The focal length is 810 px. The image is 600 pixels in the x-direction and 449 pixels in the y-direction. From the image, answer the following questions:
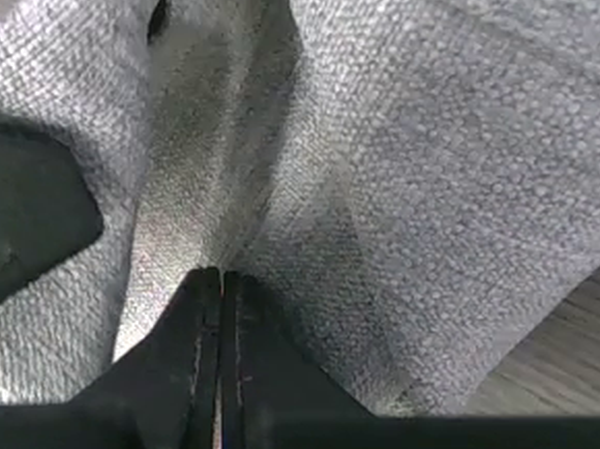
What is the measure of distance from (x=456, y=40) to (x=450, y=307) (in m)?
0.035

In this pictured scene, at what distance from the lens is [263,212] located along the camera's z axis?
12.3 cm

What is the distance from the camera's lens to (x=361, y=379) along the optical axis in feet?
0.378

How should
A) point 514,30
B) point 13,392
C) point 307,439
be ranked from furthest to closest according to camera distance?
1. point 13,392
2. point 514,30
3. point 307,439

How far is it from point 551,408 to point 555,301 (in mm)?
32

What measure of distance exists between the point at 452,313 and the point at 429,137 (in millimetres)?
24

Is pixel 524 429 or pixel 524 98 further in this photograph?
pixel 524 98

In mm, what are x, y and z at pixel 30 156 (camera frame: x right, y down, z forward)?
(-31, -8, 92)

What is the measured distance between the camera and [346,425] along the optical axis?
36 mm

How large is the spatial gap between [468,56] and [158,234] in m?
0.067

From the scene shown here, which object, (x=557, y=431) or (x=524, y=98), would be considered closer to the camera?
(x=557, y=431)

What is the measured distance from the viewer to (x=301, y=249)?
0.117 m

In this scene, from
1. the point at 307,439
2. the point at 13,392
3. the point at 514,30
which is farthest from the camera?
the point at 13,392

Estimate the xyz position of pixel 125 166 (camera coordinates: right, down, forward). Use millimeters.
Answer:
(-22, -7, 99)

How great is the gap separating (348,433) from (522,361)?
101mm

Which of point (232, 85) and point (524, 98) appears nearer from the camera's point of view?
point (524, 98)

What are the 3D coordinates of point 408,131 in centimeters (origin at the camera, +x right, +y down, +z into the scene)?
(1.3, -1.1, 9.7)

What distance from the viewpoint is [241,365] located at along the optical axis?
99 mm

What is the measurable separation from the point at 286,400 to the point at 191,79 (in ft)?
0.172

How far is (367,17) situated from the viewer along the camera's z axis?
0.091 m

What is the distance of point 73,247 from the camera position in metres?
0.097

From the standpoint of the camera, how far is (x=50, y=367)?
10.8cm

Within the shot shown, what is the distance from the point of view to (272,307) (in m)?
0.126
